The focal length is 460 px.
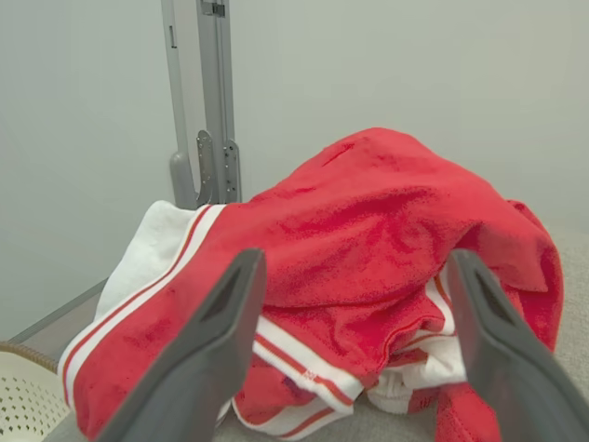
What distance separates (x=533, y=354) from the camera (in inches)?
2.90

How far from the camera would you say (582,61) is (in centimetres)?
57.3

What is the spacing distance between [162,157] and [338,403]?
67.6cm

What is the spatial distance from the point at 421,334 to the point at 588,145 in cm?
57.0

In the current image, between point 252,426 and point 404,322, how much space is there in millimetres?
89

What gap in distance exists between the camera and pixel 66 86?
0.611 metres

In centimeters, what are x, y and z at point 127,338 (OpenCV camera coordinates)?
(-7.9, 5.6, 22.4)

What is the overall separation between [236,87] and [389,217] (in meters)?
0.671

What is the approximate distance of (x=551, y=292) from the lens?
0.671ft

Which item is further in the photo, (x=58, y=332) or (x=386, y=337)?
(x=58, y=332)

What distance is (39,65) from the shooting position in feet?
1.884

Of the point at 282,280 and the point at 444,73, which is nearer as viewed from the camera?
the point at 282,280

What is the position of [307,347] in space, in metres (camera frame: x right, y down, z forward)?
(0.006, 0.055, 0.198)

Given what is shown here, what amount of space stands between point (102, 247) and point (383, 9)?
21.72 inches

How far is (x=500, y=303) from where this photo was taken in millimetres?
87

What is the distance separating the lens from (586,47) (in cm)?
56.4

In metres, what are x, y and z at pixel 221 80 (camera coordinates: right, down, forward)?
(-0.124, -0.244, 0.823)

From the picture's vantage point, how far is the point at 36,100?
58.3cm

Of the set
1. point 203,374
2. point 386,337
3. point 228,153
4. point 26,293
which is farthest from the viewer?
point 228,153

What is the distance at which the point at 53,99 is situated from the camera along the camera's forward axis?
23.66 inches

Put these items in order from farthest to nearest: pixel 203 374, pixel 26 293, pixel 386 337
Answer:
pixel 26 293 > pixel 386 337 > pixel 203 374

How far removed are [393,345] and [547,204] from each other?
1.957 ft

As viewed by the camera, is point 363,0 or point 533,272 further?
point 363,0
